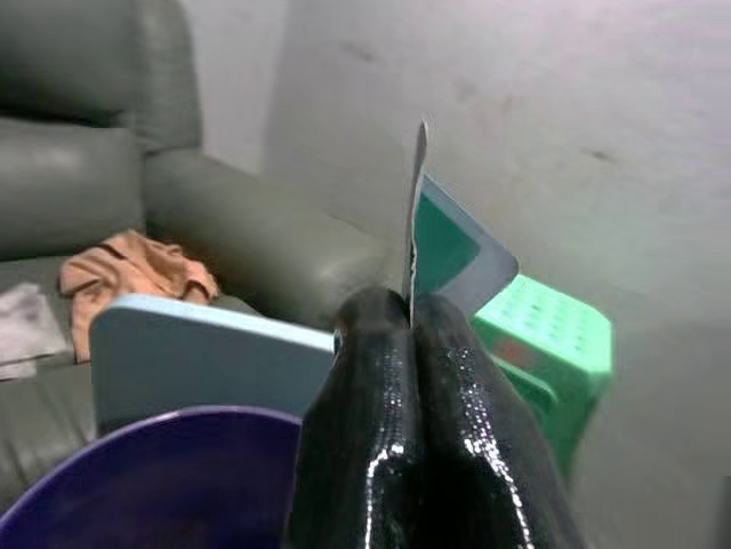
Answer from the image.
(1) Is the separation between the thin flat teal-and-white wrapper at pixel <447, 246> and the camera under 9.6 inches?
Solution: Yes
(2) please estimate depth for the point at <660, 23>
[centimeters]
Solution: 79.4
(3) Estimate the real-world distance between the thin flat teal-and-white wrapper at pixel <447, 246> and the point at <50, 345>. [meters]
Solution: 0.685
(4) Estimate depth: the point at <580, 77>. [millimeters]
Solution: 863
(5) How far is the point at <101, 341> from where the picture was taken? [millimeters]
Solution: 416
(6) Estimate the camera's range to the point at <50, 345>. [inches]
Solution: 24.4
